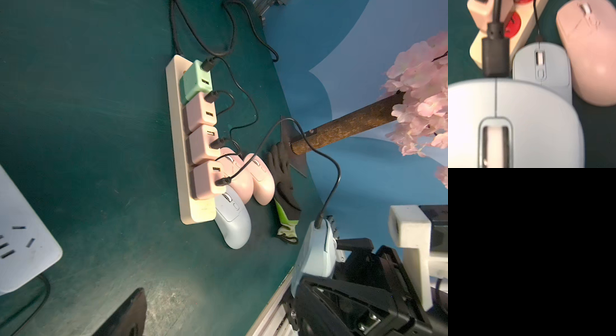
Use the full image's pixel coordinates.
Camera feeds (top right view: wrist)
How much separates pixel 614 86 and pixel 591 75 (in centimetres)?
2.1

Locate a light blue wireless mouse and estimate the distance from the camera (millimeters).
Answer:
[496,161], 71 millimeters

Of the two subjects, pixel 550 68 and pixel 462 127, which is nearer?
pixel 462 127

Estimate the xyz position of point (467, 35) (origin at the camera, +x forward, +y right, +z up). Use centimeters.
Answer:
(25.8, -8.7, 6.1)

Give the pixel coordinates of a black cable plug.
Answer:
[495,53]

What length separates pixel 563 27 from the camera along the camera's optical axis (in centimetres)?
22.6

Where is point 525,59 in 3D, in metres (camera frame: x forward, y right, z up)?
(0.218, -0.009, 0.025)

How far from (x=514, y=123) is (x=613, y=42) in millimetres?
168

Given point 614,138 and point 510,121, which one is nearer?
point 510,121

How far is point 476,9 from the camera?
0.174 metres

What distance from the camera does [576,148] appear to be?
0.080 meters

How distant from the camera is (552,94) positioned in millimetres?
78

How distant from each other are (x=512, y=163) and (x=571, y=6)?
0.660 ft

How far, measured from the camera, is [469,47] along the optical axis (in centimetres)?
25.3

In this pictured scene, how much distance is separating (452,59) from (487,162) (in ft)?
0.680

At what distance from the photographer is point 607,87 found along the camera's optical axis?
204mm

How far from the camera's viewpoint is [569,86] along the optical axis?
0.210 m

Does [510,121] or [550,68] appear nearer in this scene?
[510,121]

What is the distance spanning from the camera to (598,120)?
22.6 centimetres
